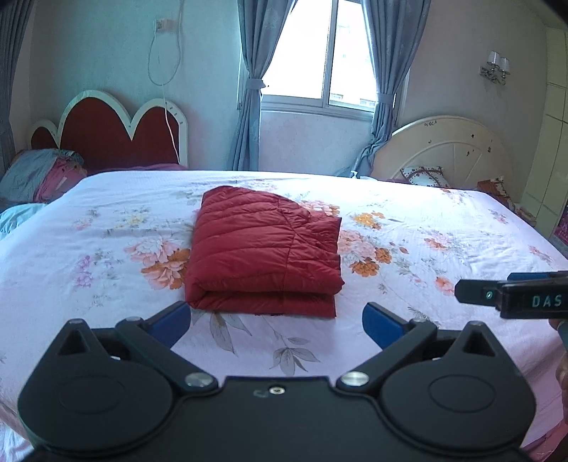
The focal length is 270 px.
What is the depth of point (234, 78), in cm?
141.3
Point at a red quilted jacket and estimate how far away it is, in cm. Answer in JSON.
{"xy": [263, 255], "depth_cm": 36.2}
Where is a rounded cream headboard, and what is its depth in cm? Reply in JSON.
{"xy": [470, 154], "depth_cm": 170.7}
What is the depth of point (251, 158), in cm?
155.0
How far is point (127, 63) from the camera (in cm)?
119.9
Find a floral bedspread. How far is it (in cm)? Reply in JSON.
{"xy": [105, 254], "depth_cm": 41.7}
